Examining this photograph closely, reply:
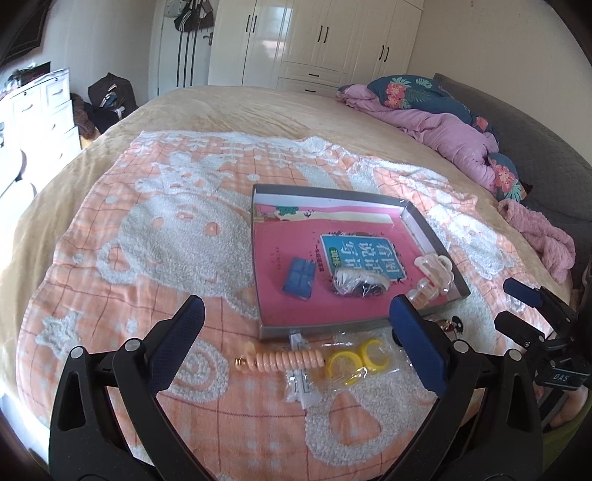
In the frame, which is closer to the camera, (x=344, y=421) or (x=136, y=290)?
(x=344, y=421)

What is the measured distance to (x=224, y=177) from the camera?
40.7cm

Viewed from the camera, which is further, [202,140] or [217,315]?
[202,140]

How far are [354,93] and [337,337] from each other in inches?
62.02

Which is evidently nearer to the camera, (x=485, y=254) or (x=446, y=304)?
(x=446, y=304)

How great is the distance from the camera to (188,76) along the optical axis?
90.84 inches

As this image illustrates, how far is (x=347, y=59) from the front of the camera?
2.022m

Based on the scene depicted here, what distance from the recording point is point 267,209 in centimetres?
35.7

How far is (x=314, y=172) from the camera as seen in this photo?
0.486 m

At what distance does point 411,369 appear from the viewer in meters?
0.201

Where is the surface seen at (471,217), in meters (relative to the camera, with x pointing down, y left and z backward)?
(-0.048, -0.460, -0.463)

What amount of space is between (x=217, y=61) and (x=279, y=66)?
0.702 meters

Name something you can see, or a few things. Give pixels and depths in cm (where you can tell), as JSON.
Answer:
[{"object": "shallow grey box", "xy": [326, 328], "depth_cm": 19.9}, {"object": "blue card", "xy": [299, 282], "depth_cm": 24.0}, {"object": "peach coil tie", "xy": [285, 361]}, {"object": "orange-and-white towel blanket", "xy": [167, 229], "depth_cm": 28.6}, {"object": "pink quilt", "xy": [444, 130], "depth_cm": 94.8}]

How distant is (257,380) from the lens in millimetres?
176

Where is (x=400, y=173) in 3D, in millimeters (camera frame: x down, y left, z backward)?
(-187, -316, -617)

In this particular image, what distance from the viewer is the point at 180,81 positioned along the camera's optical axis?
232.9cm

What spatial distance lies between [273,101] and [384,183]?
0.891 meters

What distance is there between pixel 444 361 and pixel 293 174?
1.457ft
